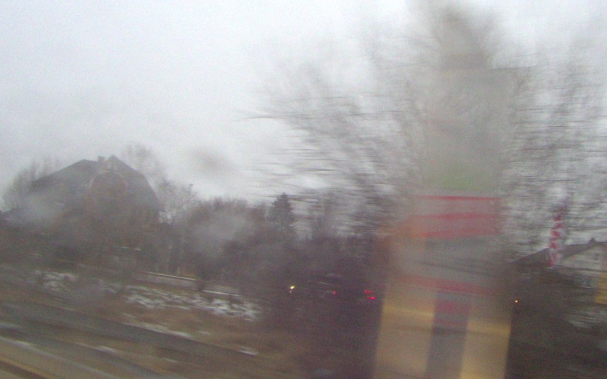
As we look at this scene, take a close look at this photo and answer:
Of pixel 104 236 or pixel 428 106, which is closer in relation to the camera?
pixel 428 106

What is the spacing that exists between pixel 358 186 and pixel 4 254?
11742mm

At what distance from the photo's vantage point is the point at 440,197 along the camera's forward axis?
296cm

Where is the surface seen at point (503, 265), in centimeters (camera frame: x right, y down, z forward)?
(132, 48, 350)

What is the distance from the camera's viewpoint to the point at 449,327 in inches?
126

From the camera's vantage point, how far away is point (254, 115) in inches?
302

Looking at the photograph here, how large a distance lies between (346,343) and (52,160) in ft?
132

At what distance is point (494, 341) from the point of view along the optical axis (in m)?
3.43

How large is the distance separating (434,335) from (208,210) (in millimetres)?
52012

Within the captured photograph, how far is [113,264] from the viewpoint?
25.1m

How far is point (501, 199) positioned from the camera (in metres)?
3.60

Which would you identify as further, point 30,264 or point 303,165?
point 30,264

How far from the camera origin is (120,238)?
25.2 metres

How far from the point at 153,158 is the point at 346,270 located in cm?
2109

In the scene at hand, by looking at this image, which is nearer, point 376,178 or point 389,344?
point 389,344

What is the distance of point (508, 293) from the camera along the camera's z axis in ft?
11.3

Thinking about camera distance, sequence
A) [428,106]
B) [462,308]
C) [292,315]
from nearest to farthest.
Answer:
[428,106] → [462,308] → [292,315]

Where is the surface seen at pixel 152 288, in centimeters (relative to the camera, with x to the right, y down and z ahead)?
(-594, 375, 2177)

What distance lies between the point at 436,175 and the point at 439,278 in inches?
22.4

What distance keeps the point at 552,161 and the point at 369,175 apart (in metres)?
2.24

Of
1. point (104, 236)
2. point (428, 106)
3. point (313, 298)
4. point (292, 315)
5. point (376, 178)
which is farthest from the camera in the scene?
point (104, 236)

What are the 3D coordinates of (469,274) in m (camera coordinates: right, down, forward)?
(1.10, 0.53, 3.52)

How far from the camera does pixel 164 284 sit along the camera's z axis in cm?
2631
